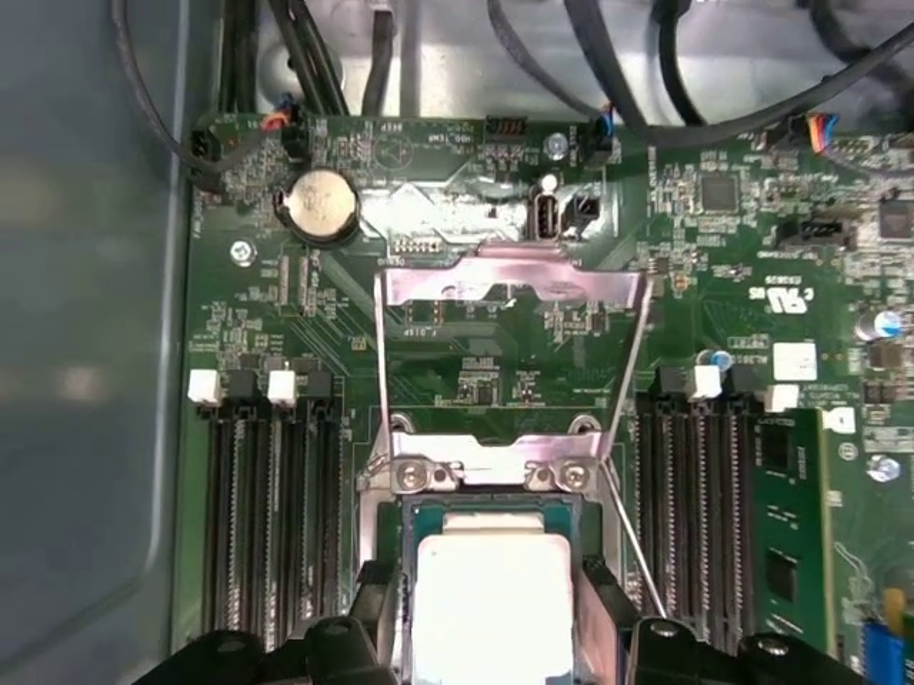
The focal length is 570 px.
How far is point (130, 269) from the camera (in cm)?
14.0
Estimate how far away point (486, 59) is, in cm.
19.3
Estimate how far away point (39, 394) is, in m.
0.107
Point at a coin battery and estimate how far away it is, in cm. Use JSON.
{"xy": [322, 204], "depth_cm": 16.6}
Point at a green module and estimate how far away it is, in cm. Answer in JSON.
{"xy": [793, 530], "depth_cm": 14.7}
